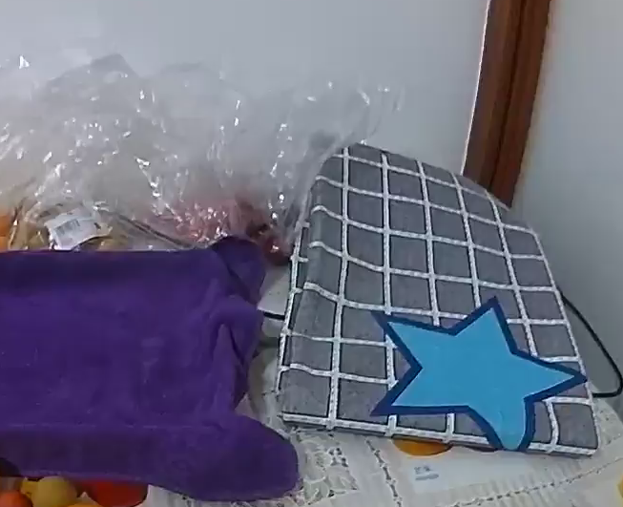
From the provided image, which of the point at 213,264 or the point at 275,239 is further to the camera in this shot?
the point at 275,239

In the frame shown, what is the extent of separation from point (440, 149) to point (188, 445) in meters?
0.549

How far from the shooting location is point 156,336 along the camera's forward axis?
433 mm

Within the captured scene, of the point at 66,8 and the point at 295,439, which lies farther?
the point at 66,8

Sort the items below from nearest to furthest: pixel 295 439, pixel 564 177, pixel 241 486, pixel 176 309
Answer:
pixel 241 486
pixel 295 439
pixel 176 309
pixel 564 177

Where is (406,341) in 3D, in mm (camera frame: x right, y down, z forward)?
(73, 64, 439)

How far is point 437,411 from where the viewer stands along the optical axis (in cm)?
37.4

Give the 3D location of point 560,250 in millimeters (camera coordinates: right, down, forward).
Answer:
(291, -13, 645)

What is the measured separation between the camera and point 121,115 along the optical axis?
1.771ft

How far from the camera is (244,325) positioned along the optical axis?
0.405 meters

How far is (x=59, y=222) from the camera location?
507 mm

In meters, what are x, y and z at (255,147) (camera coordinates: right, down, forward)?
(-0.045, -0.090, 0.491)

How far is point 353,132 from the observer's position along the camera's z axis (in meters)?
0.541

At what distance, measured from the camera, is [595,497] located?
0.345 metres

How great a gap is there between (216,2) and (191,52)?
0.061m

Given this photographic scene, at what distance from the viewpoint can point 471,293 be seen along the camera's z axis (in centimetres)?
49.0

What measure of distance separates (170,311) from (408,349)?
189 millimetres

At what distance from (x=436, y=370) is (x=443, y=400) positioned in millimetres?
32

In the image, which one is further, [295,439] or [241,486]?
[295,439]

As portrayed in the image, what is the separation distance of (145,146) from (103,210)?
3.05 inches

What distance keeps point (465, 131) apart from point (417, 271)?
313 mm

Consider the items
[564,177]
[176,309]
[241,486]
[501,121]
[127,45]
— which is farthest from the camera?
[501,121]

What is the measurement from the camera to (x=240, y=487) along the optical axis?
311 millimetres
